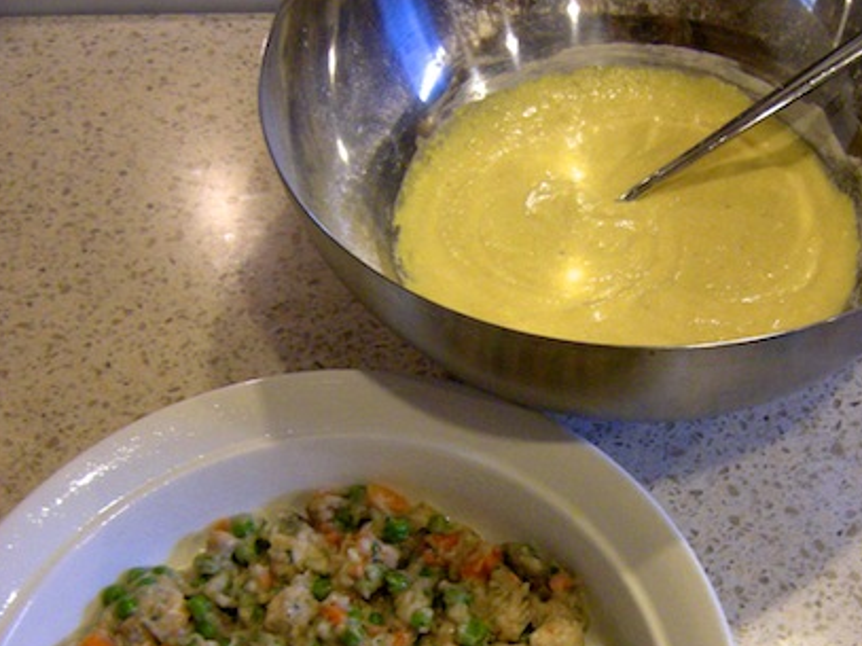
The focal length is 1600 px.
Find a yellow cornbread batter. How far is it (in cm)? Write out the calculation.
Position in the image: (606, 253)
Opposite edges: (403, 193), (856, 236)
Span in pixels = sqrt((856 - 403)^2 + (236 - 193)^2) = 455 px
Physical span ≈ 19.2 cm
Depth = focal length * physical span / span in pixels = 1600 * 19.2 / 455 = 67.5 cm
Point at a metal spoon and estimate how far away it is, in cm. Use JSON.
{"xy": [765, 106], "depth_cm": 68.2}
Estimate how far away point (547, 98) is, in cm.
71.6
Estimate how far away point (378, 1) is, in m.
0.697
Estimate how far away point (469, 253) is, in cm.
67.0
